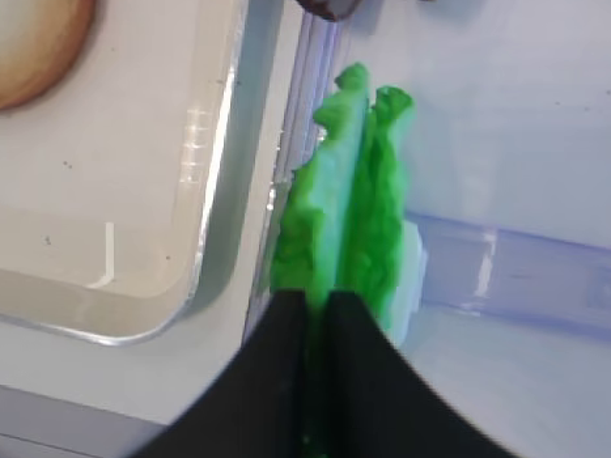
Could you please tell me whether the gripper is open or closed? Closed, or nearly closed.
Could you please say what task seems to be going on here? The gripper seems to be handling a green, leaf-like piece, perhaps picking it up or moving it.
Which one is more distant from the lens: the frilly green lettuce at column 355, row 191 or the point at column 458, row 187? the point at column 458, row 187
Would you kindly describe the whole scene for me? Dark, blurry gripper fingers reach in from the bottom edge, with a bright green, wavy, leaf-like piece between them. On the left is a pale cream tray with rounded corners, holding a round tan and brown item that is partly out of view. The rest of the view is mostly pale surfaces with lilac-tinted strips, and a dark brown object is cut off at the top edge.
